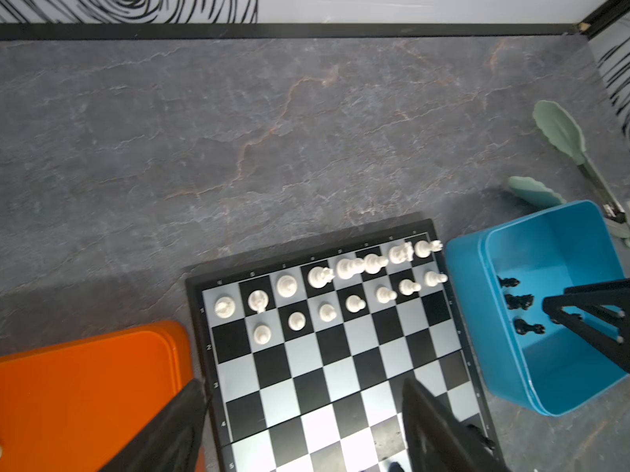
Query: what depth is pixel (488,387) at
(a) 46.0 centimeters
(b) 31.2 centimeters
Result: b
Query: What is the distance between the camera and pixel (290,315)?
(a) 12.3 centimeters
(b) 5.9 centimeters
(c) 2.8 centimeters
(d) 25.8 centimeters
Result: d
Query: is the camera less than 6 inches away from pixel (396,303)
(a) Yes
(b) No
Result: b
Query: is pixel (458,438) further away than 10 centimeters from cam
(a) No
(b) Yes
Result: a
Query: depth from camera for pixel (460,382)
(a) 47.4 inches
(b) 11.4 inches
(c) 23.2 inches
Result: b
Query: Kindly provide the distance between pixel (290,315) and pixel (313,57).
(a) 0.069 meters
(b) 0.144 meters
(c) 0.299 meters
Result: c
